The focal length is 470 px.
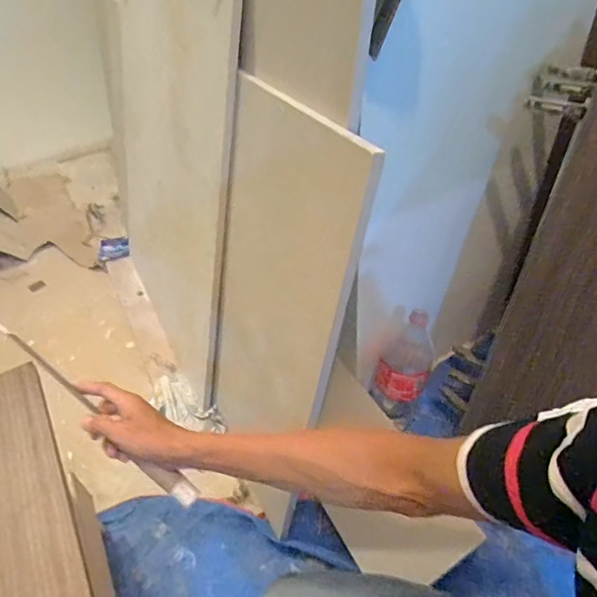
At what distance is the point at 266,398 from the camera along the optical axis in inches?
30.50

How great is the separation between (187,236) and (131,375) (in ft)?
1.446

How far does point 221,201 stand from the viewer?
2.546 feet

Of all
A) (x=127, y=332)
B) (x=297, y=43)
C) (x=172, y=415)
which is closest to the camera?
(x=297, y=43)

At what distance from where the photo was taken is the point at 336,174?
1.687ft

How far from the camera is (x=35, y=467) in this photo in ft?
1.607

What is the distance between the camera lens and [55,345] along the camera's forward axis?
4.252 feet

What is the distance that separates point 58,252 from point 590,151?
5.090 feet

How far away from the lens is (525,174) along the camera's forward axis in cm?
87.1

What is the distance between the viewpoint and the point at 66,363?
124.6 cm

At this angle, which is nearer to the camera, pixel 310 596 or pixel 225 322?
pixel 310 596

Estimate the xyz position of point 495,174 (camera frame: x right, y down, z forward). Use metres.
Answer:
(0.353, -0.223, 0.864)

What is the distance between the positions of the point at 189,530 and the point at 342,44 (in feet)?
2.704

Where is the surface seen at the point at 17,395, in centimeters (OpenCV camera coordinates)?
(-33.6, 11.6, 55.6)

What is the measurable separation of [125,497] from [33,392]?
466mm

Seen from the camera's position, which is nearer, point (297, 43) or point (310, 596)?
point (310, 596)

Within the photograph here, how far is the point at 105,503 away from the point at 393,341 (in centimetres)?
65.4

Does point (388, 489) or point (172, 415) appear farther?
point (172, 415)

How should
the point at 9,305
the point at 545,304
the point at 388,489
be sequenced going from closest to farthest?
the point at 388,489, the point at 545,304, the point at 9,305

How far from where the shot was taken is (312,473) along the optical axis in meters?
0.473

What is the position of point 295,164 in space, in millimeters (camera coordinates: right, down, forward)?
(-4, -164, 580)

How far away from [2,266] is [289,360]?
132.6 cm

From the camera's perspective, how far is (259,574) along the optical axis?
80.5cm
